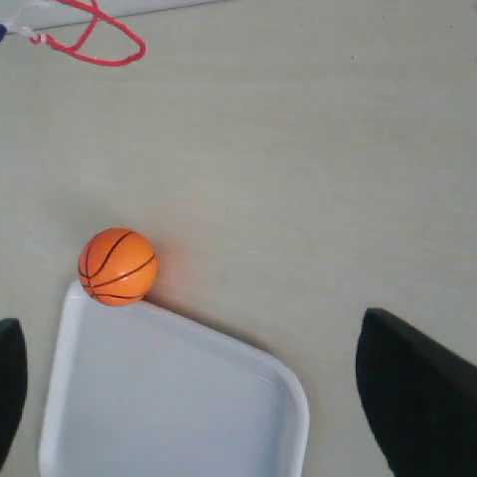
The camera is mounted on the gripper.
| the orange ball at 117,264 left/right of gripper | Left. |
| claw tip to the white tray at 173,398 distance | 24.9 cm. |
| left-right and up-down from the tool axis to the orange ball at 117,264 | Left 4.6 cm, then down 7.1 cm. |
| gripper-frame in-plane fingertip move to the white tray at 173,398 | Left 1.0 cm, then down 17.1 cm. |
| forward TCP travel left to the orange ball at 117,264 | 19.3 cm. |
